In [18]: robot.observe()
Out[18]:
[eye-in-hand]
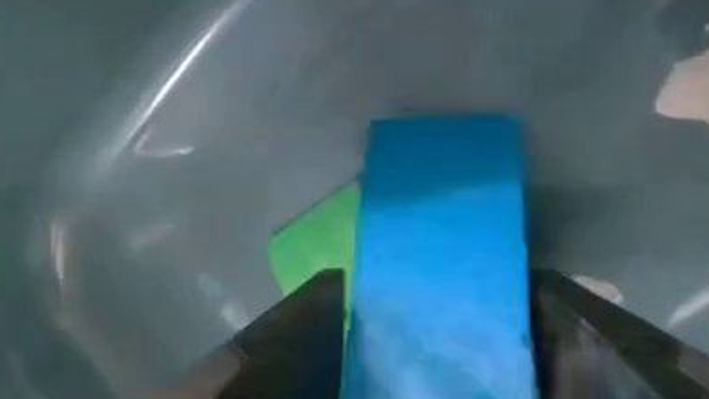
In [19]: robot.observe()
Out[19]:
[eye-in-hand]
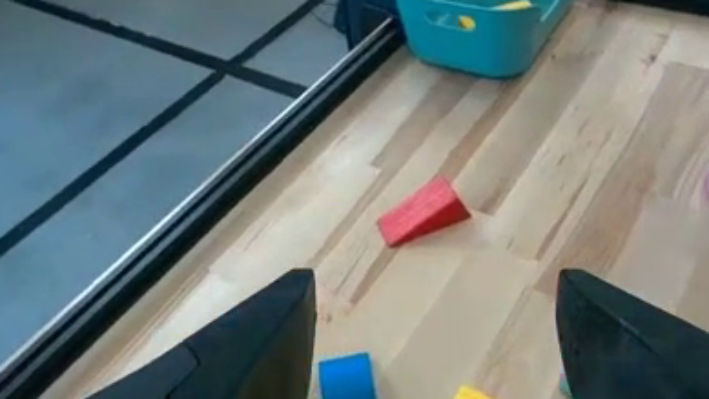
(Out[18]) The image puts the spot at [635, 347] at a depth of 7.3 centimeters.
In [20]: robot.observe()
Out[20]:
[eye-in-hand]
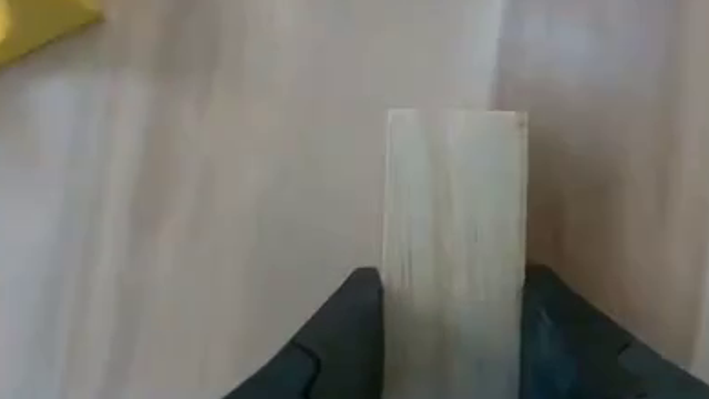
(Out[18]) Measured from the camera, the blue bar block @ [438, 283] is 9.7 centimeters away.
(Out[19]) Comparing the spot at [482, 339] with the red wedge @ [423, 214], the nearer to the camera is the spot at [482, 339].
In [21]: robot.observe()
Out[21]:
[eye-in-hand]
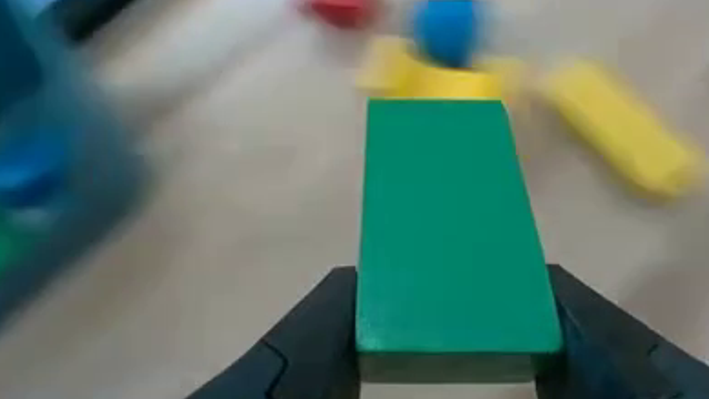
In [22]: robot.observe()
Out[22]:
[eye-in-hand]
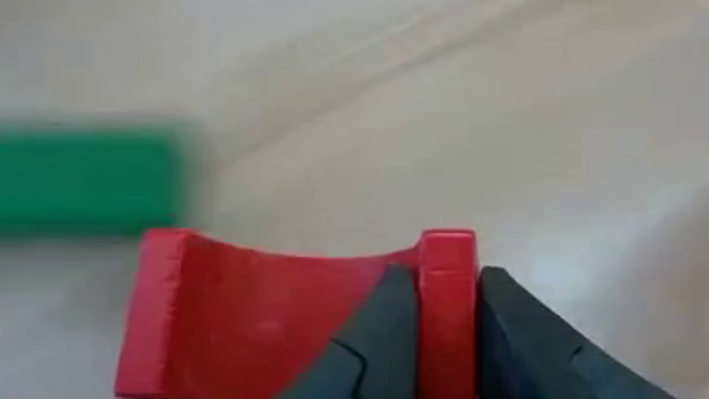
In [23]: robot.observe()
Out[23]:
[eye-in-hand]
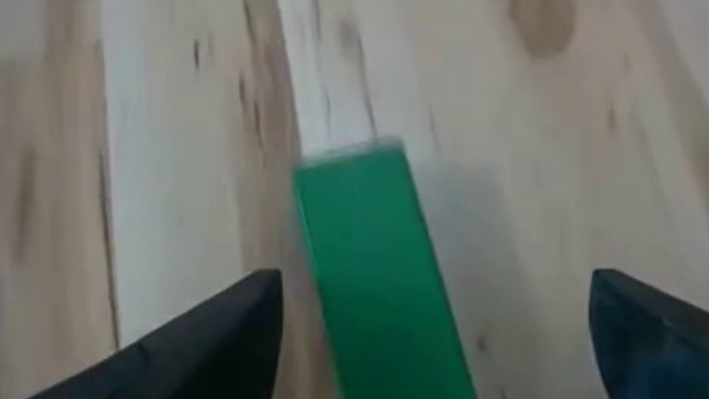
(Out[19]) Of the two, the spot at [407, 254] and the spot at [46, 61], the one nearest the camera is the spot at [407, 254].
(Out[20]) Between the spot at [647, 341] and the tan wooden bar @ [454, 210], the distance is 4.5 centimeters.
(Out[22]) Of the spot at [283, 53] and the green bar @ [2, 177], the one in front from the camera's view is the green bar @ [2, 177].
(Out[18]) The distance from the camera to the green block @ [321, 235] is 13.2 centimeters.
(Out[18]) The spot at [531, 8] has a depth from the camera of 11.1 centimeters.
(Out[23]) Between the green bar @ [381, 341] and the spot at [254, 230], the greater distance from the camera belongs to the spot at [254, 230].
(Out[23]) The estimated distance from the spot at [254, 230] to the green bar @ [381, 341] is 4.1 centimeters.
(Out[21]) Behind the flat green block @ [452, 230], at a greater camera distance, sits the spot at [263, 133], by 22.1 centimeters.
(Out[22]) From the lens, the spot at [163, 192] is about 13.3 centimeters away.
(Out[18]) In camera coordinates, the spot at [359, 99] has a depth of 13.1 centimeters.
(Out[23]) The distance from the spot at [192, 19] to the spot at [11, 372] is 9.0 centimeters.
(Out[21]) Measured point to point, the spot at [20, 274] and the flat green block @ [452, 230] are 28.2 centimeters apart.
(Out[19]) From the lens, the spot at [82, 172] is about 195.5 centimeters away.
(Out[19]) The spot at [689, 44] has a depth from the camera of 52.9 centimeters.
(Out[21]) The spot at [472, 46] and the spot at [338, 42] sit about 7.6 centimeters from each other.
